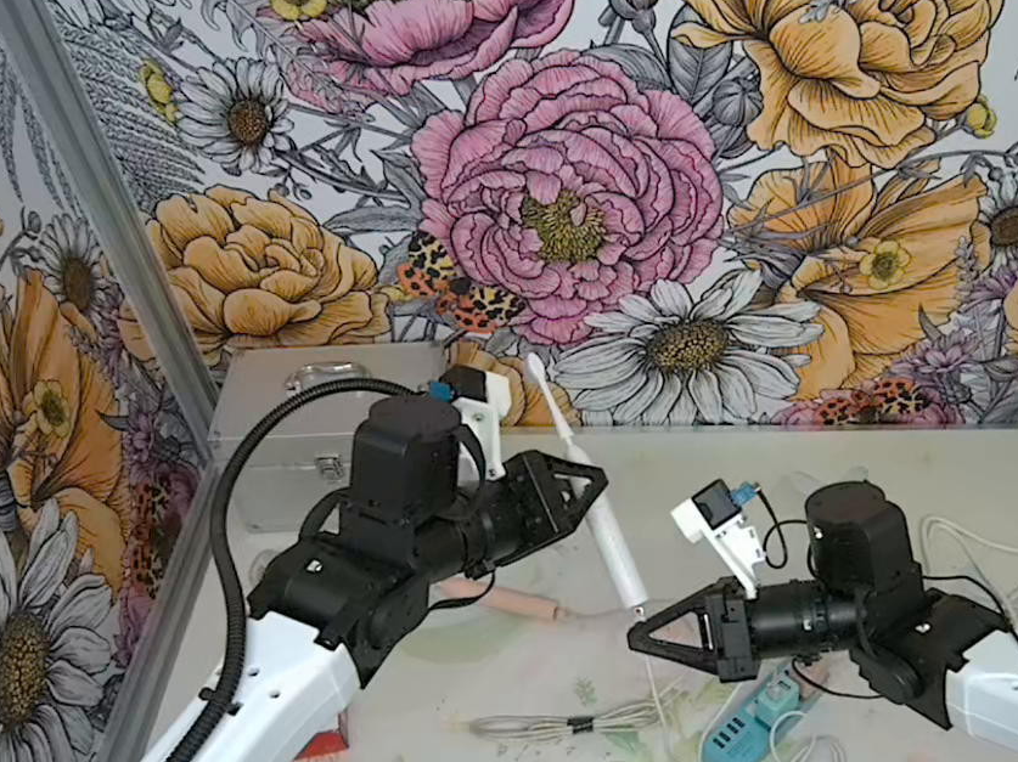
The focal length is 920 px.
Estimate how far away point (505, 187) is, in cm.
99.9
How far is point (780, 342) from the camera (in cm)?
116.2
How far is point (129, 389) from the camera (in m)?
1.067
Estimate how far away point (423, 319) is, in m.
1.138
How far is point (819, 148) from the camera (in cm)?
97.2
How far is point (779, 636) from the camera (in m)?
0.689
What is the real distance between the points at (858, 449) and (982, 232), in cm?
32.0
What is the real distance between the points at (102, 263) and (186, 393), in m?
0.203
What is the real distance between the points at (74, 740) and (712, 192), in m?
0.888
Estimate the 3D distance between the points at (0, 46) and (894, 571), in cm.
91.2
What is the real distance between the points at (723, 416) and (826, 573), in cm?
63.0
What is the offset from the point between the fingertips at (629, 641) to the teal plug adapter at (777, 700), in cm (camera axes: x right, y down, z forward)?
14.5, 7.9, 15.8
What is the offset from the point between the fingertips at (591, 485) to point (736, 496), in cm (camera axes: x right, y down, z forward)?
11.2, 1.0, -3.8
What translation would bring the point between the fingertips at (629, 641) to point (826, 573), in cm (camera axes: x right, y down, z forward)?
14.1, -5.9, -7.7
